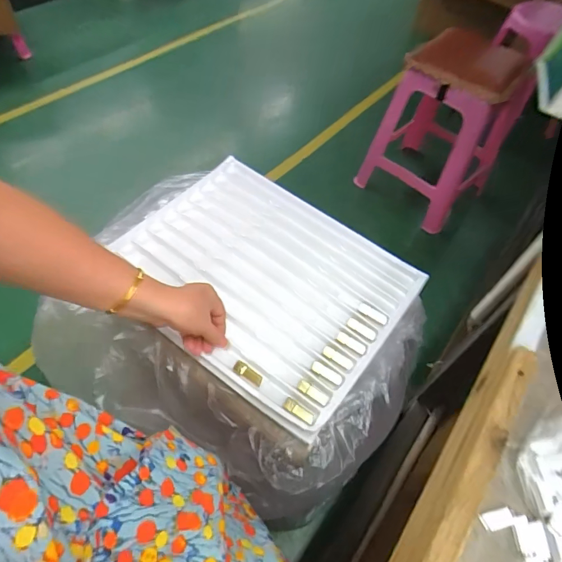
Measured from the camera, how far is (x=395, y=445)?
2.809ft

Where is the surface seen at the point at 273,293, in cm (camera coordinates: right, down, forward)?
(-1.1, 1.8, 60.2)

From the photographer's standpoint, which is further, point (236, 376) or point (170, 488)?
point (236, 376)

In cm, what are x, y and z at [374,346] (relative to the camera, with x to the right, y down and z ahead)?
(12.8, 9.0, 55.5)

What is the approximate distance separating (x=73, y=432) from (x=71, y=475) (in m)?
0.04

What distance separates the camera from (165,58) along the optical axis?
215.7 centimetres

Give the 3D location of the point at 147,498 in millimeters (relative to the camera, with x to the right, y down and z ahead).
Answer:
(-102, 166, 309)

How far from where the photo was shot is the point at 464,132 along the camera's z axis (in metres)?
1.20

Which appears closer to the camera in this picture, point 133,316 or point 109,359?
point 133,316

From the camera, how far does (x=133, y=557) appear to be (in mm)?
282

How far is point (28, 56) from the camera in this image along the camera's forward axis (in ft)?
6.29

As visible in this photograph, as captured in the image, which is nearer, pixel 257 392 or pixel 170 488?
pixel 170 488

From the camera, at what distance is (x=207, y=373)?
55.1 cm

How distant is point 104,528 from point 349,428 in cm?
32.0

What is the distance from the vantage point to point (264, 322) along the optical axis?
573 mm

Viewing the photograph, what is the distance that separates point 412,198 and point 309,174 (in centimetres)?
39.7

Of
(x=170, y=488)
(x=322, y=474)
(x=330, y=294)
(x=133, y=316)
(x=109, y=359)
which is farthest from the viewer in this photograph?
(x=330, y=294)

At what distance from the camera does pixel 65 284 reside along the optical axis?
0.36 meters

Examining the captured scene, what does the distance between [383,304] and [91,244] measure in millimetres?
402

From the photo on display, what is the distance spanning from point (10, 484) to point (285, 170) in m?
1.49

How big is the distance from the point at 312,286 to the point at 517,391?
12.97 inches

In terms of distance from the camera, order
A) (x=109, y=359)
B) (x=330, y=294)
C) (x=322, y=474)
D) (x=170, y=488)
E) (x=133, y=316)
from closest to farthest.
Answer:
(x=170, y=488) → (x=133, y=316) → (x=322, y=474) → (x=109, y=359) → (x=330, y=294)

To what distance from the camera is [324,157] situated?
5.095ft
